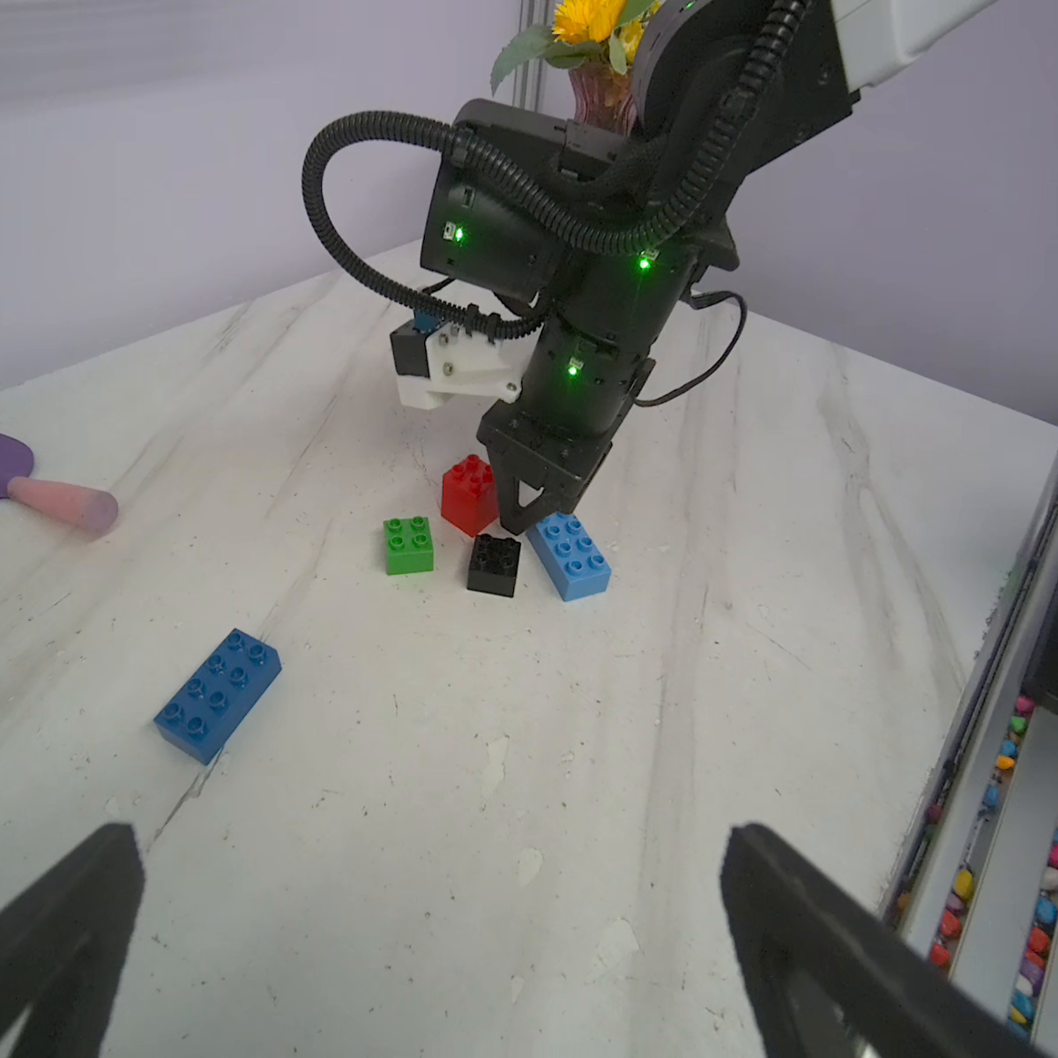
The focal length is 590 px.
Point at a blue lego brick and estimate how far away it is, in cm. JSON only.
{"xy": [227, 685], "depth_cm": 33.0}
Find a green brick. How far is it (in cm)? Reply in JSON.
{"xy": [410, 556], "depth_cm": 40.6}
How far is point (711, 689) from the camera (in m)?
0.358
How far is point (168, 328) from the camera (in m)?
0.667
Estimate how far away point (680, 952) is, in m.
0.266
